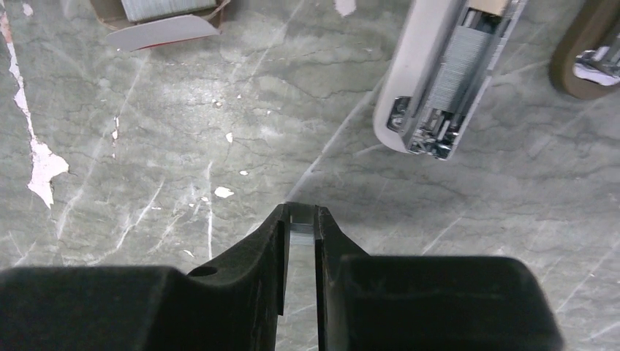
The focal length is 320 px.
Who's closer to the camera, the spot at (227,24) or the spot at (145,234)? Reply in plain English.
Going with the spot at (227,24).
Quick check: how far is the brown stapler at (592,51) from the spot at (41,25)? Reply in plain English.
My estimate is 194 millimeters.
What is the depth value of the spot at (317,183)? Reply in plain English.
Approximately 146 millimeters.
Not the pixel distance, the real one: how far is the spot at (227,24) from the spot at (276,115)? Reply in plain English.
My estimate is 38 millimeters.
